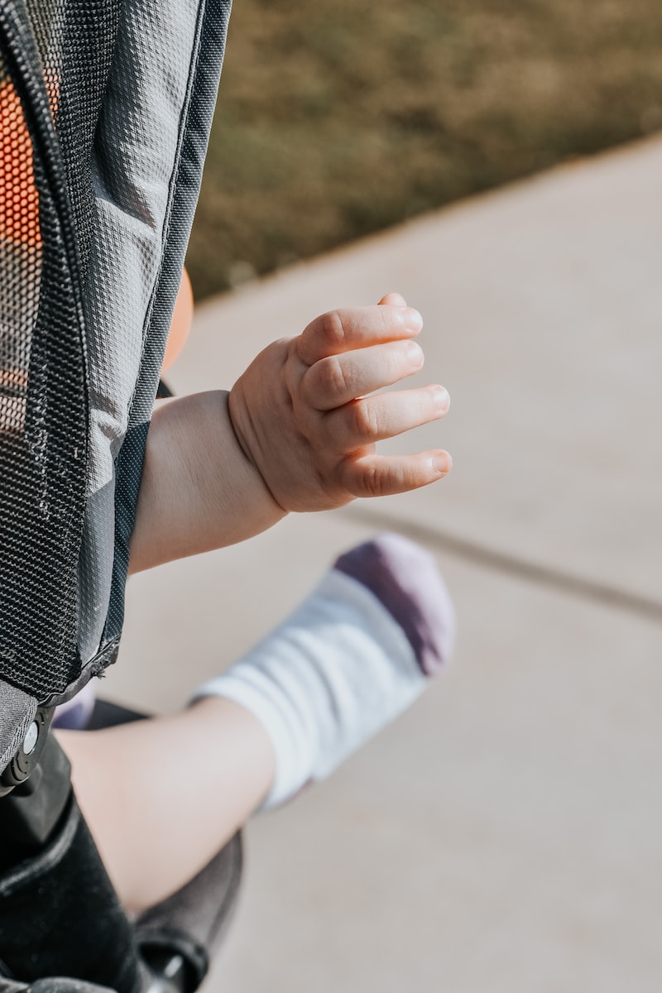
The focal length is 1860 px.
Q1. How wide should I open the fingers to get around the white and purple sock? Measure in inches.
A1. 2.0

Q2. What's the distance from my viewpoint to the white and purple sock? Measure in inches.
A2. 25.4

